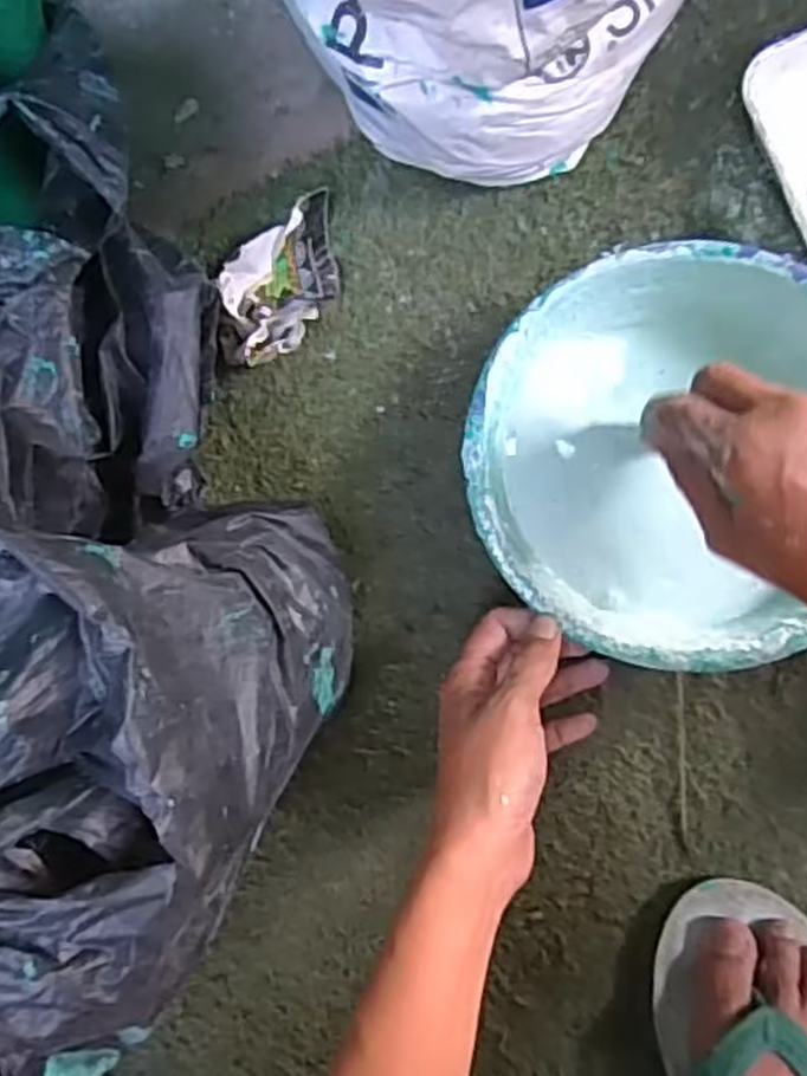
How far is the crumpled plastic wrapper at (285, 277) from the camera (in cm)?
50.0
